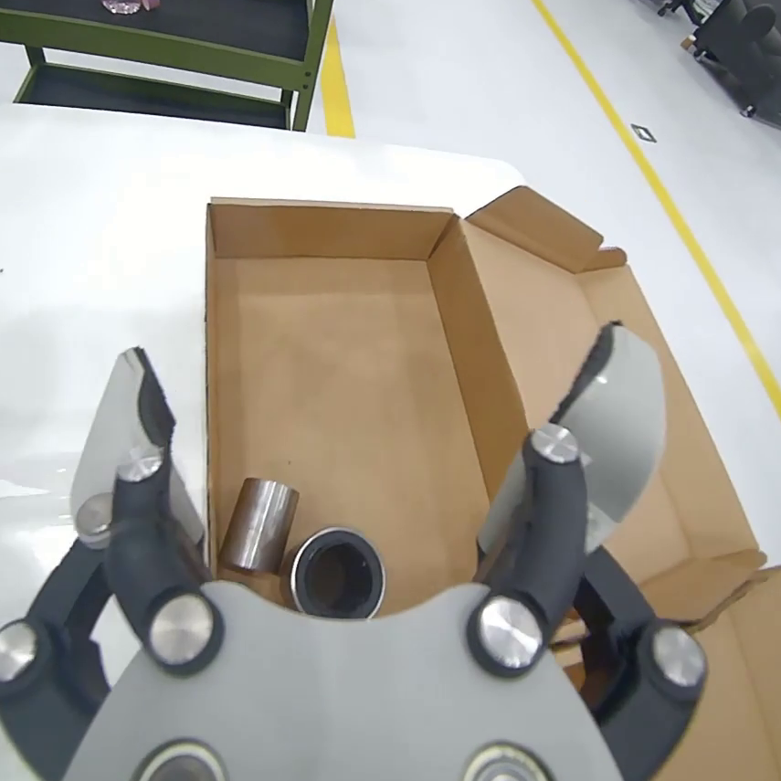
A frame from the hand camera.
Q1. How wide must the gripper open to fit around the short steel sleeve? Give it in mm.
A1. 35

Q2. What's the distance from my viewpoint to the short steel sleeve? Give it in mm.
A2. 258

